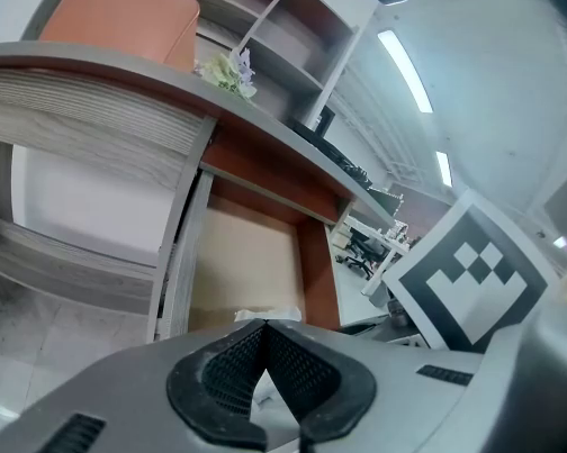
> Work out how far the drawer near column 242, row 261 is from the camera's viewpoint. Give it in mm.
around 200 millimeters
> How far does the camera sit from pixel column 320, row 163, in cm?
around 14.6 centimeters
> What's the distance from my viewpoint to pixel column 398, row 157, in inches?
around 153.3 inches
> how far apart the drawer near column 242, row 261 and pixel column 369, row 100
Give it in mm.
around 3592 millimeters
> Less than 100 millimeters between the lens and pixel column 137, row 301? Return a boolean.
false
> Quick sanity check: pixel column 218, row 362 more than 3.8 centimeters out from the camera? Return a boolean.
true
